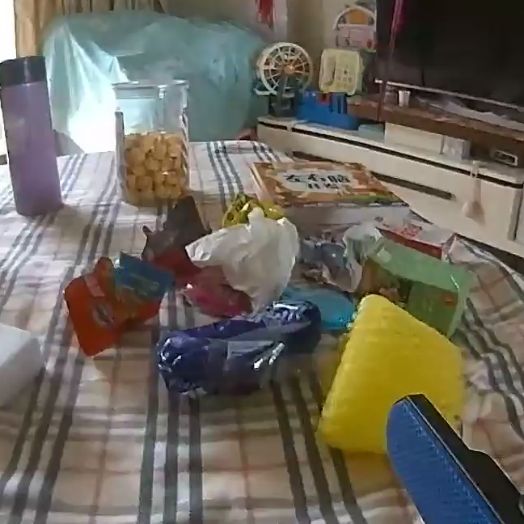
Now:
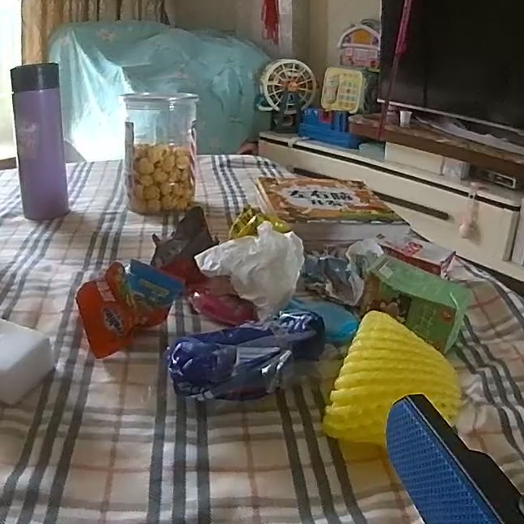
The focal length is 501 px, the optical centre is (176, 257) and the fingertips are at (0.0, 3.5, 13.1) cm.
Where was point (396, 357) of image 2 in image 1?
[396, 351]
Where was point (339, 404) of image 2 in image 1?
[337, 399]
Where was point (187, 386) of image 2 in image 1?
[178, 382]
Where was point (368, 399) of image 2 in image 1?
[367, 392]
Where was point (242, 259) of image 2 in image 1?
[234, 249]
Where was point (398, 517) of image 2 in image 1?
[399, 516]
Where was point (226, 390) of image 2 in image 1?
[219, 385]
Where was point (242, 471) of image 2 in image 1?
[236, 470]
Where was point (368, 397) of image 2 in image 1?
[367, 391]
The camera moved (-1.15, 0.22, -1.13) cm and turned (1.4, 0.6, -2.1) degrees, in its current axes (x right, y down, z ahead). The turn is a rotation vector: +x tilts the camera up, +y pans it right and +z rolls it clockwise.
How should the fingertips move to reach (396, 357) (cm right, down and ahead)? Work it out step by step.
In image 1: (396, 351)
Lens distortion: too large to triangulate
Estimated depth ≈ 26.1 cm
Right of the camera ≈ 12.5 cm
Down from the camera ≈ 5.7 cm
From the fingertips = (right, down, depth) - fingertips = (12.5, 5.7, 26.1) - (0.0, 3.5, 13.1) = (12.5, 2.2, 13.0) cm
Between the fingers? no
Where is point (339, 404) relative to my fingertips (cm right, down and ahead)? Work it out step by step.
In image 1: (337, 399)
Lens distortion: too large to triangulate
Estimated depth ≈ 25.8 cm
Right of the camera ≈ 9.0 cm
Down from the camera ≈ 8.1 cm
From the fingertips = (right, down, depth) - fingertips = (9.0, 8.1, 25.8) - (0.0, 3.5, 13.1) = (9.0, 4.6, 12.7) cm
Between the fingers? no
